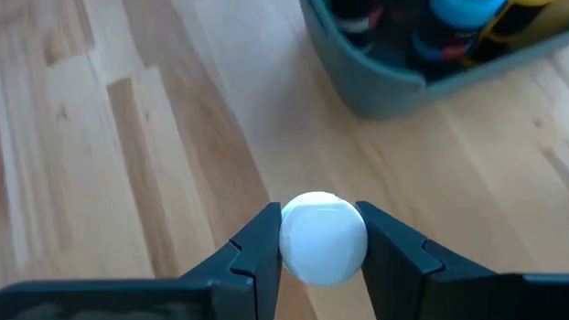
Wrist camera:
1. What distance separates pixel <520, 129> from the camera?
Its depth is about 19.6 centimeters.
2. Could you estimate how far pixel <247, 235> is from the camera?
It's 7.7 centimeters away.
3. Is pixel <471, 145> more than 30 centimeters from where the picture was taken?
no
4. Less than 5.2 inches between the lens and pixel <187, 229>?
no
